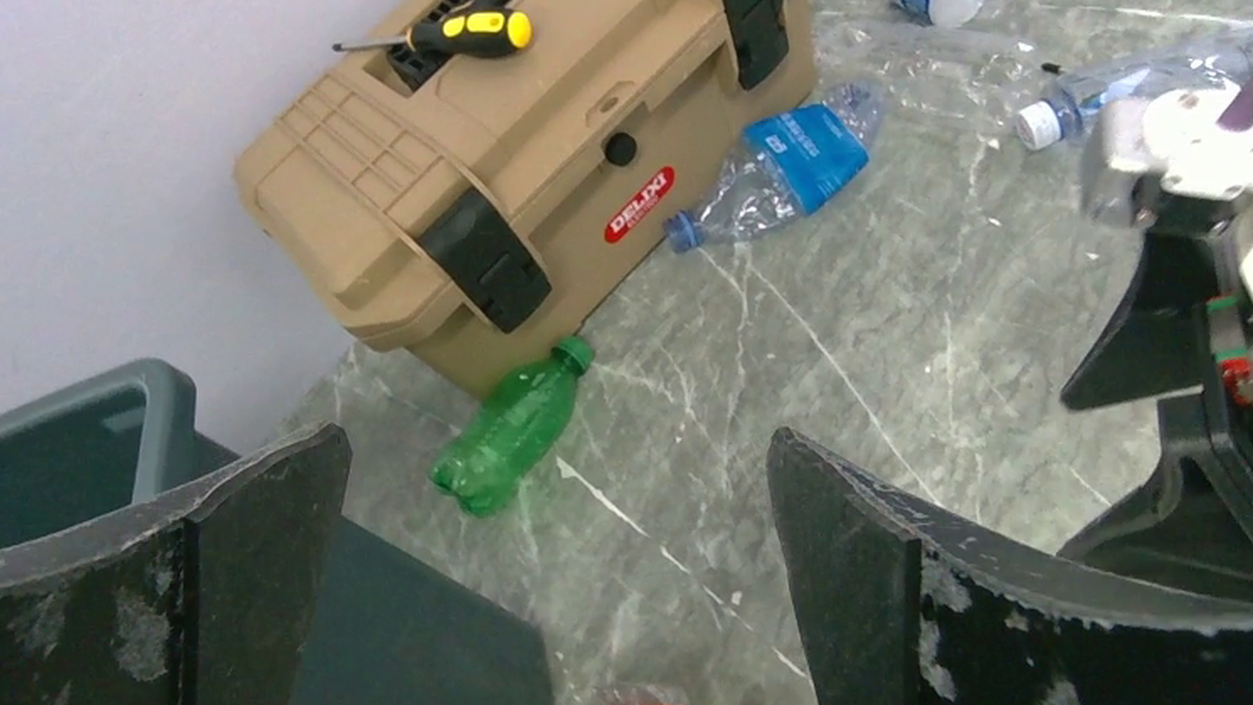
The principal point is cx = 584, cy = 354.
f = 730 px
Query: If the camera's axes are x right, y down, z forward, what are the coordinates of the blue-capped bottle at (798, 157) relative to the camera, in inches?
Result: (6.7, -6.2, 22.8)
